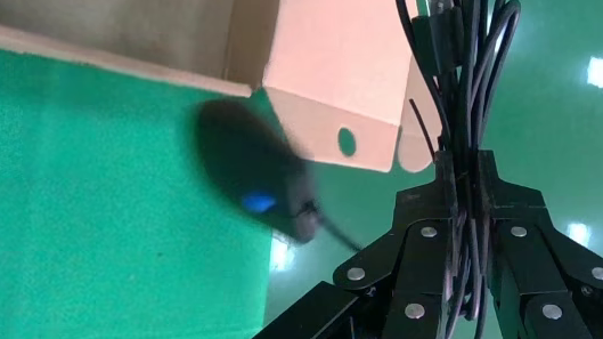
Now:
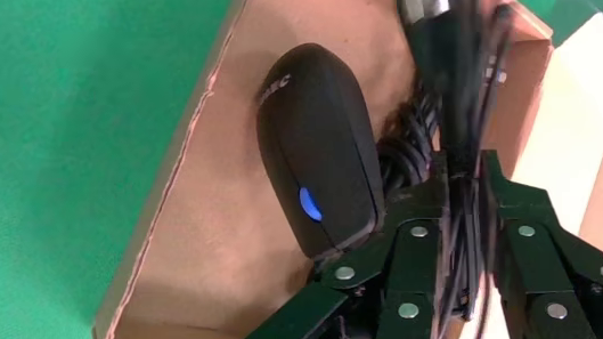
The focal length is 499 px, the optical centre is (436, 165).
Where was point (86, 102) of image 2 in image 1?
out of view
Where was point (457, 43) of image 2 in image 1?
moved
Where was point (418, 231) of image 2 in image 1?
on the gripper
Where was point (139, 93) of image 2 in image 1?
out of view
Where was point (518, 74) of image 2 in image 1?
out of view
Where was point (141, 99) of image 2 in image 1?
out of view
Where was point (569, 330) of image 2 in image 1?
on the gripper
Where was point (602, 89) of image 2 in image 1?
out of view
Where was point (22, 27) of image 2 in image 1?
out of view
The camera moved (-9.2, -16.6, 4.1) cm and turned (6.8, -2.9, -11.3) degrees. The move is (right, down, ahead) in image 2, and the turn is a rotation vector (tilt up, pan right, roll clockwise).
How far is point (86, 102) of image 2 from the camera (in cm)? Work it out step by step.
Same point in image 1: out of view, so can't triangulate
Depth: about 22.6 cm
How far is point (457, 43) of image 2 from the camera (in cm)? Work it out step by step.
Same point in image 1: it moved, so can't triangulate
Depth: about 14.0 cm
